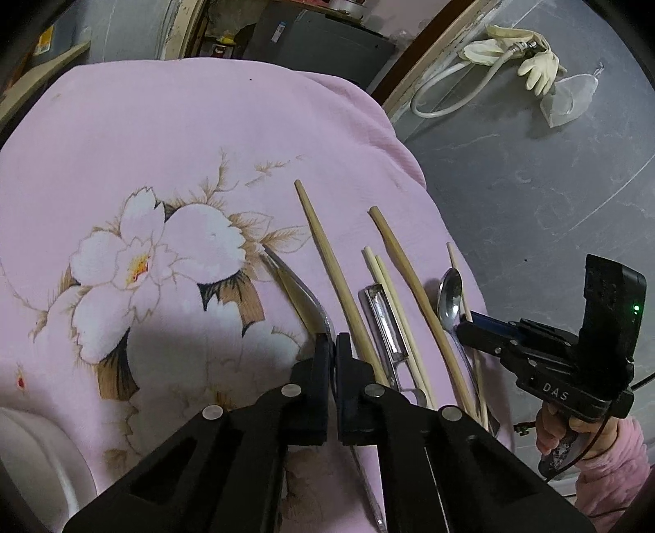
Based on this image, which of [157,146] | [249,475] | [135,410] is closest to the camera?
[249,475]

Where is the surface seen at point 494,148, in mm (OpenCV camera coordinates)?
(499, -386, 562)

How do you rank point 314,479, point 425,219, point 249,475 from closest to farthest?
1. point 249,475
2. point 314,479
3. point 425,219

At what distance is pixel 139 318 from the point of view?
0.285ft

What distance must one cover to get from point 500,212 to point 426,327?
0.64 m

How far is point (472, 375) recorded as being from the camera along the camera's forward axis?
0.542ft

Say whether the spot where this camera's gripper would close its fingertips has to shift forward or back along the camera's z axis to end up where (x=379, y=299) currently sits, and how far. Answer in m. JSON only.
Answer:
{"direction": "forward", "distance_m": 0.027}

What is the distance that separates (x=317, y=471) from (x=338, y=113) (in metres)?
0.32

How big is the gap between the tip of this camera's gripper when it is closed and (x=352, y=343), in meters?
0.02

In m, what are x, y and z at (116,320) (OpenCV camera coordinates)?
(-0.094, 0.020, 0.081)

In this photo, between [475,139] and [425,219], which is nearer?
[425,219]

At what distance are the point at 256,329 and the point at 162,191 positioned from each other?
0.323 feet

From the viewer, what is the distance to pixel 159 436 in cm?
6.9

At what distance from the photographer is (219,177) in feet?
0.47

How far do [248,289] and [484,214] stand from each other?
2.460 ft

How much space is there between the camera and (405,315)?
0.531 feet

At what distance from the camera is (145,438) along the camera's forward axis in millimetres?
65

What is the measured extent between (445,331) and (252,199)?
165 millimetres

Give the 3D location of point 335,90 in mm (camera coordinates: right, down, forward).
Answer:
(8, -244, 265)

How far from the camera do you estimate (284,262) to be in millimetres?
142

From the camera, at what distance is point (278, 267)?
0.454ft

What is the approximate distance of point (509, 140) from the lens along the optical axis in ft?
1.68

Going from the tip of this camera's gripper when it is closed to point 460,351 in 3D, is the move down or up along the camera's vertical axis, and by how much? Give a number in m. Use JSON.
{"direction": "down", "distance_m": 0.024}

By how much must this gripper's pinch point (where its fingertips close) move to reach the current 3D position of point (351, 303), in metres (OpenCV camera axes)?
(0.014, -0.019, 0.017)

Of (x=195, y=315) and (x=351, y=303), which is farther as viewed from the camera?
(x=351, y=303)

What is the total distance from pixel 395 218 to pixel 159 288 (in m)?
0.19

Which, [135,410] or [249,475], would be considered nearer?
[249,475]
